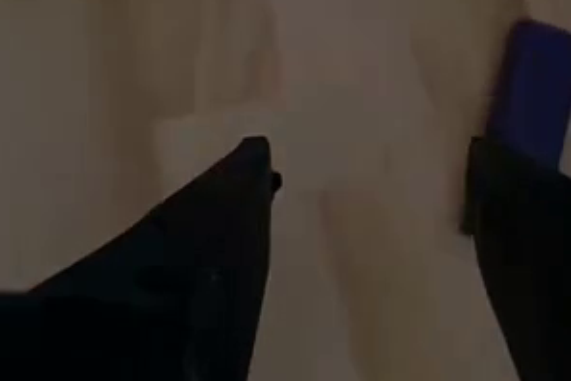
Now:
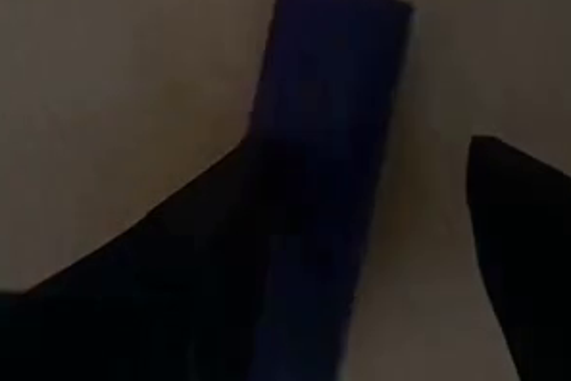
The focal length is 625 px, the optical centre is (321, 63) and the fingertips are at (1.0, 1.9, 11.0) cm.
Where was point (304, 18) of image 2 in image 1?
[532, 42]
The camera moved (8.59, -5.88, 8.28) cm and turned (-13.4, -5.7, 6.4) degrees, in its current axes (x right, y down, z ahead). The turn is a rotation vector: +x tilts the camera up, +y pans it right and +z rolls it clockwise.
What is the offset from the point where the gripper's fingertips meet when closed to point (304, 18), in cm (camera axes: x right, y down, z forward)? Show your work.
Same point in image 1: (532, 42)
Lens distortion: small
Without the rotation = (532, 42) rotated by (13.4, 5.7, -6.4) degrees = (602, -142)
Shift in x = 602 - 304 = 298 px
Pixels from centre = 602 - 321 = 281 px
Depth = (focal length * move right - pixels from centre * move ahead) / shift = (625 * 8.59 - 281 * 8.28) / 298 = (5368.75 - 2326.68) / 298 = 3042.07 / 298 = 10.2 cm
Right of the camera = (x - centre x) * depth / focal length = (304 - 321) * 10.2 / 625 = -0.3 cm
Down from the camera = (y - centre y) * depth / focal length = (18 - 63) * 10.2 / 625 = -0.7 cm
Offset = (right, down, depth) - fingertips = (-0.3, -0.7, 10.2) - (1.0, 1.9, 11.0) = (-1.3, -2.6, -0.8) cm
Would the fingertips close on that exact spot? no
